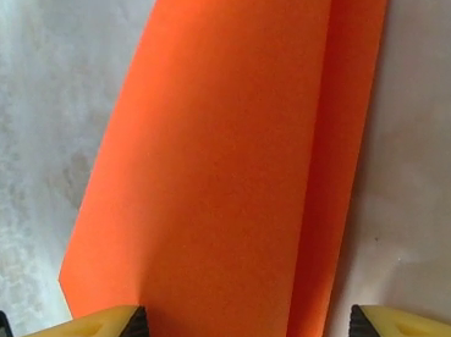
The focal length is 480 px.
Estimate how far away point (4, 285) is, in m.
0.431
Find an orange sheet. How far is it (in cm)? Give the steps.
Position in the image: (188, 233)
Edges: (112, 115), (353, 163)
Apparent size = √((353 − 112)² + (163 − 115)²) = 246 px
True size ≈ 5.4 cm
Depth = focal length × true size / apparent size = 480 × 5.4 / 246 = 10.5 cm
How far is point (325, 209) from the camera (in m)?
0.096
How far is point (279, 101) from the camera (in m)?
0.089
